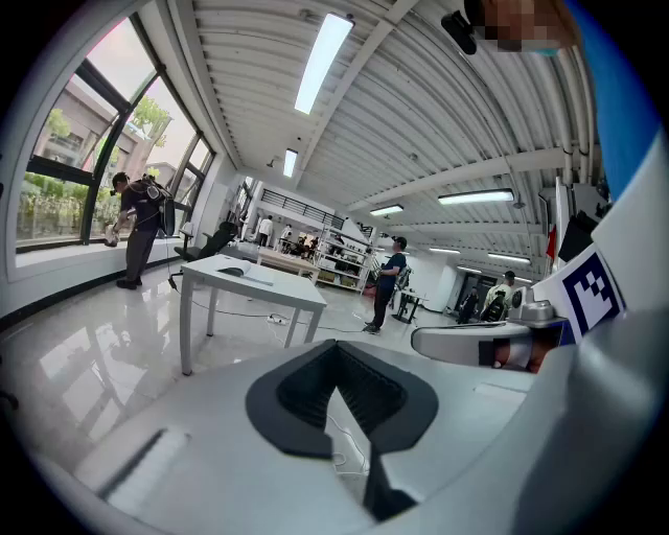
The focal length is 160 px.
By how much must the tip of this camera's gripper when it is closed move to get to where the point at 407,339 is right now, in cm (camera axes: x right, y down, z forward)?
(143.7, 139.7, 266.6)

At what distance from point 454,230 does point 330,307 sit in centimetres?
397.4

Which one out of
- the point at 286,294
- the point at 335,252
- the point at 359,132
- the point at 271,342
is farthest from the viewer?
the point at 335,252

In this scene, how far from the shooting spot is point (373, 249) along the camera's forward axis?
5330 millimetres

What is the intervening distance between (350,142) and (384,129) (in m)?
0.667

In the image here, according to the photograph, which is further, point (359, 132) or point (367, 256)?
point (367, 256)

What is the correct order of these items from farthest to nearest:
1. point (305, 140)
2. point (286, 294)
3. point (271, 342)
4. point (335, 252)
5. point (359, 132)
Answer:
point (335, 252), point (305, 140), point (359, 132), point (271, 342), point (286, 294)

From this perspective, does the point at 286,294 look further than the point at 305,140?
No

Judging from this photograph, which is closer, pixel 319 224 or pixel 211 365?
pixel 211 365

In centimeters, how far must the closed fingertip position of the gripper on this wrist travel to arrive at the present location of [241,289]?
78.2

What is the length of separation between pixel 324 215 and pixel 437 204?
3958mm

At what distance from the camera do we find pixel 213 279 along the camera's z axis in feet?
2.222

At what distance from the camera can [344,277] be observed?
17.579 feet

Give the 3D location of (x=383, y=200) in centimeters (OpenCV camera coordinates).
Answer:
(125.0, -165.3, 372.2)

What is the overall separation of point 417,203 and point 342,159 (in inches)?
80.73

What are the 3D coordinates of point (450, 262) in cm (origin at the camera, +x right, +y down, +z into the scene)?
(462.0, -10.5, 544.5)

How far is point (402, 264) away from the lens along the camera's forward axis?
2.445 metres

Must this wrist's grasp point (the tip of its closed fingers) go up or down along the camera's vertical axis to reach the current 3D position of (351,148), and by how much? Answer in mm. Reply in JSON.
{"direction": "up", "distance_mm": 2058}

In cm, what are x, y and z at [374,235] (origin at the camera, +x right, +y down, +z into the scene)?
(143.5, -104.2, 535.1)

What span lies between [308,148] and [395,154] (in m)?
1.529

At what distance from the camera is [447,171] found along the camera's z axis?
6.380ft

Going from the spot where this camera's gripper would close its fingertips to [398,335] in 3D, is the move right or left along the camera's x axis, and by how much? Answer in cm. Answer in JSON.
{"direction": "right", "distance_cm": 127.2}

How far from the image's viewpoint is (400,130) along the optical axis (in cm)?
159.6

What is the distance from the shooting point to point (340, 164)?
2.951 meters

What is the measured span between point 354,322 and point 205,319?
2.412 meters

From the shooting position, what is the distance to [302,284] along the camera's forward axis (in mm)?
1154

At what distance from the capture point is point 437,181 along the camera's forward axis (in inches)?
85.05
